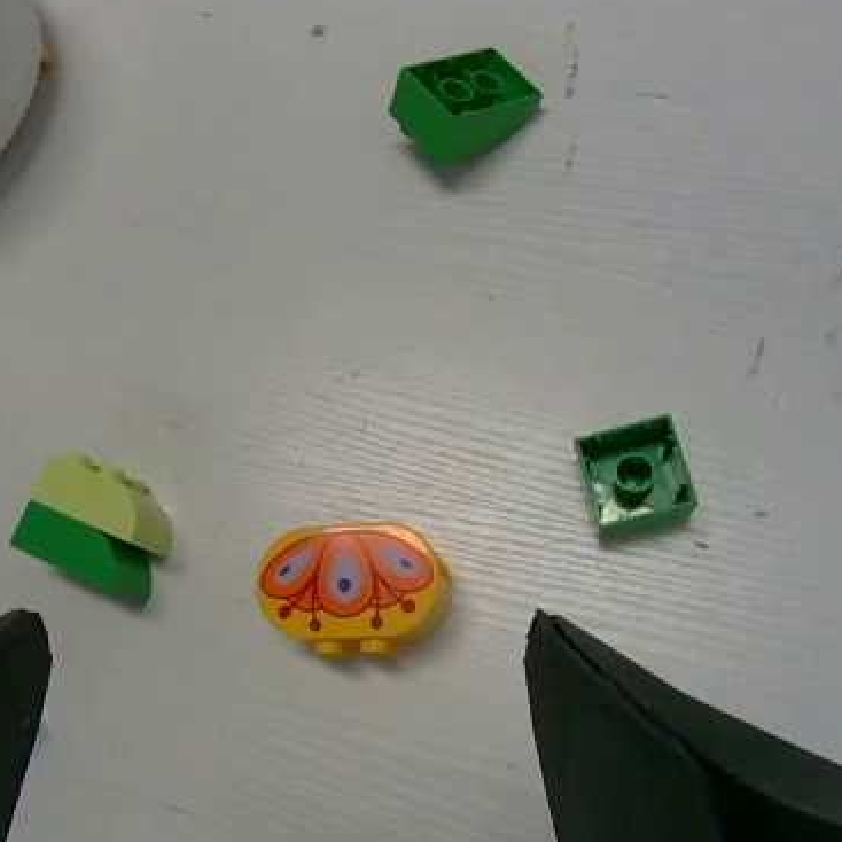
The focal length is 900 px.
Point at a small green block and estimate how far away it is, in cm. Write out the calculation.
Pixel: (632, 464)
Opposite edges: (585, 490), (687, 463)
Apparent size = sqrt((687 - 585)^2 + (490 - 463)^2) = 106 px
Real size ≈ 3.3 cm
Distance = focal length * real size / apparent size = 900 * 3.3 / 106 = 28.0 cm
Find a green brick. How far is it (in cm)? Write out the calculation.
Pixel: (90, 556)
Opposite edges: (18, 522), (149, 584)
Apparent size = sqrt((149 - 18)^2 + (584 - 522)^2) = 145 px
Real size ≈ 5.4 cm
Distance = focal length * real size / apparent size = 900 * 5.4 / 145 = 33.5 cm
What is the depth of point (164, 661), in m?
0.35
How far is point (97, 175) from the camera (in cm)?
39.9
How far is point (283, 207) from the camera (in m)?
0.37
